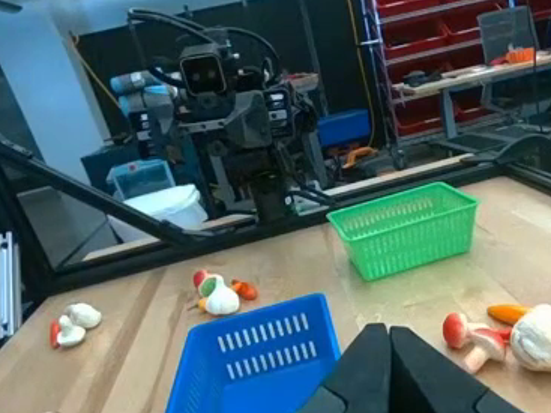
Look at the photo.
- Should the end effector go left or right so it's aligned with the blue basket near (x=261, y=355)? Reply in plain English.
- Horizontally, the blue basket near (x=261, y=355) is offset from the gripper to the left.
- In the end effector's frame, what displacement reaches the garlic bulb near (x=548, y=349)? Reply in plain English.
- In gripper coordinates, the offset from the fingertips to the garlic bulb near (x=548, y=349) is 4.8 in right, 4.4 in down and 7.3 in forward.
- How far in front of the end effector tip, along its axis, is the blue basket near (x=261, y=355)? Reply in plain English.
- For the fingertips to be even with the blue basket near (x=261, y=355), the arm must advance 10.0 in.
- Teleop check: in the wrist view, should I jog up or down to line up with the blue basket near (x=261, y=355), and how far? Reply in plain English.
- In the gripper frame, the blue basket near (x=261, y=355)'s up/down displacement from the approach line is 6.2 in down.
